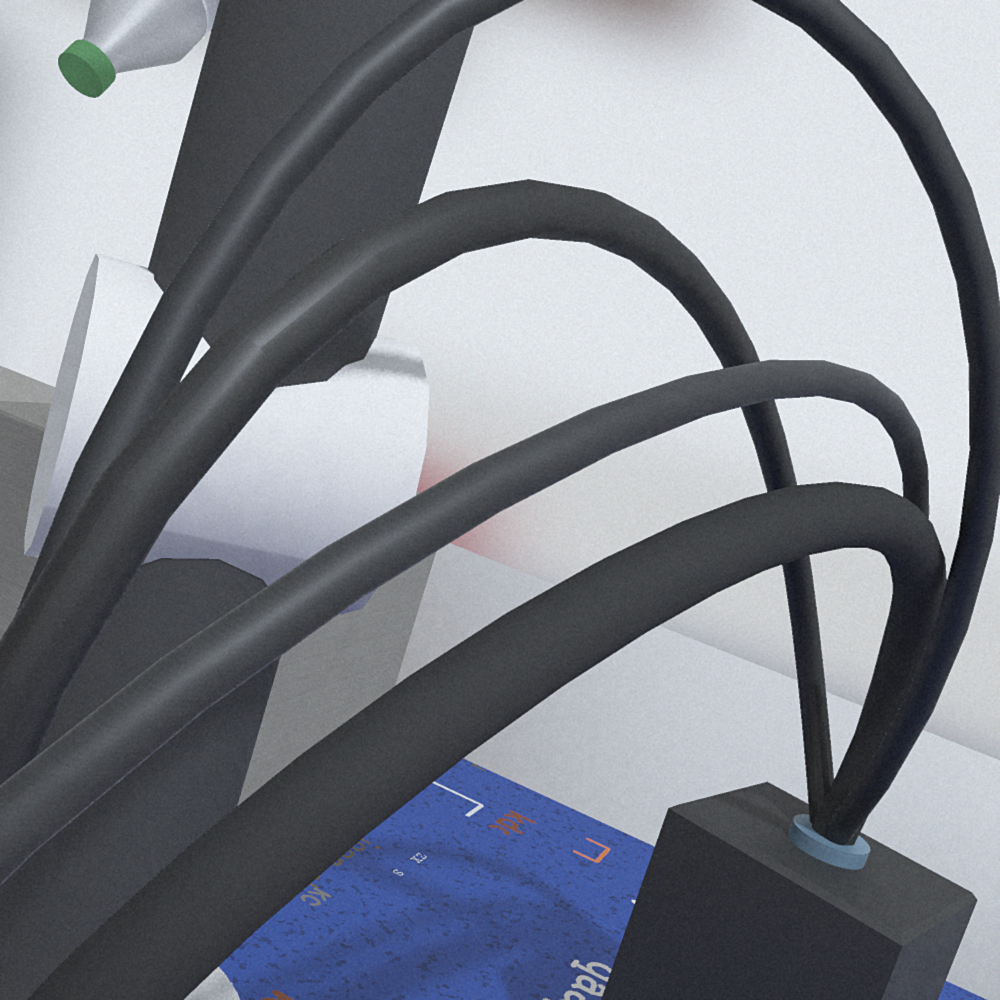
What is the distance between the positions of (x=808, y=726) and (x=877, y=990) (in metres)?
0.084

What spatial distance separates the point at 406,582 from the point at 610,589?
170.8 cm

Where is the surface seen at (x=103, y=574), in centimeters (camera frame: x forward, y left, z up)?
(13.0, 4.2, -0.8)

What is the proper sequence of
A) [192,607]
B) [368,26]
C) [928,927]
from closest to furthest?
[368,26] < [192,607] < [928,927]

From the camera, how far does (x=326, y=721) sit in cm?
178.7

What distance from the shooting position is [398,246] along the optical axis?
0.153m

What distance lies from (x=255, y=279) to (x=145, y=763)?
118 mm

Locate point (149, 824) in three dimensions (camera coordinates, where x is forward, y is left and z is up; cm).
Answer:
(29.6, 8.5, -7.9)

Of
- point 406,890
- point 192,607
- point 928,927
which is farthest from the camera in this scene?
point 406,890

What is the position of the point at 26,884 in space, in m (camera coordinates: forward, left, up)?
(0.299, 0.116, -0.094)

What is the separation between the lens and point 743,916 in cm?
35.8

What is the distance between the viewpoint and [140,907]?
149 millimetres

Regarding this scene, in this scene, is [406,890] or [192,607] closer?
[192,607]

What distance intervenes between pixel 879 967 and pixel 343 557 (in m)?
0.269

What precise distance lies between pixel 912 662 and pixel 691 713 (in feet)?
10.870

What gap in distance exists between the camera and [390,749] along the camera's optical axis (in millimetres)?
160

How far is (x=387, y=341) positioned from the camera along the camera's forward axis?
306mm

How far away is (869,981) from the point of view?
1.096 feet

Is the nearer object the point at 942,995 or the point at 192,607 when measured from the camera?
the point at 192,607

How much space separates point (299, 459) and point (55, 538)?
0.106m

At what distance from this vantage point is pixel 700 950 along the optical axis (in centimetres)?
36.6

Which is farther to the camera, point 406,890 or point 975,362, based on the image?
point 406,890

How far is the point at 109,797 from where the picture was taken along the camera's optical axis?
0.960 ft
